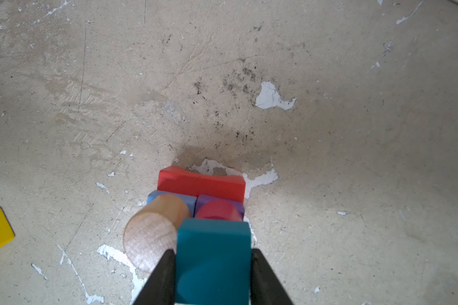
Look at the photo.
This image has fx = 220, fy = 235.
gripper left or right of the tan cylinder?
right
Along the camera's axes, how far is it from the tan cylinder at x=150, y=230 to the blue block at x=212, y=257 in each of left/right, up/down and forward/back? Report lengths in millimetres.
29 mm to the right / 3 mm down / 18 mm back
